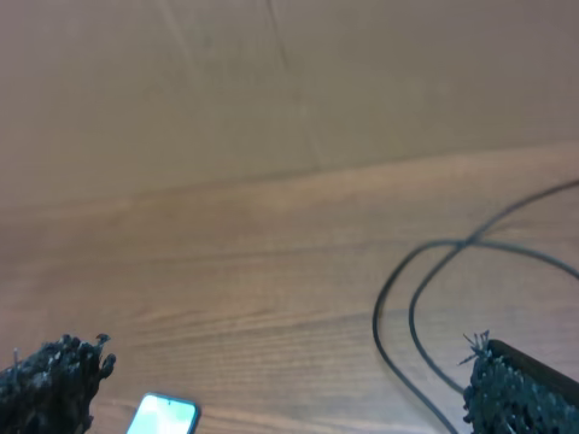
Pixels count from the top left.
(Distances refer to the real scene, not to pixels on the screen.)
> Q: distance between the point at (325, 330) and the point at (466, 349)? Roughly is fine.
About 143 mm
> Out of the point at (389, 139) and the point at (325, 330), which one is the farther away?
The point at (389, 139)
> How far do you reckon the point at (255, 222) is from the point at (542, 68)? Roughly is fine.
About 421 mm
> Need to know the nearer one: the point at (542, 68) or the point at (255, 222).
The point at (542, 68)
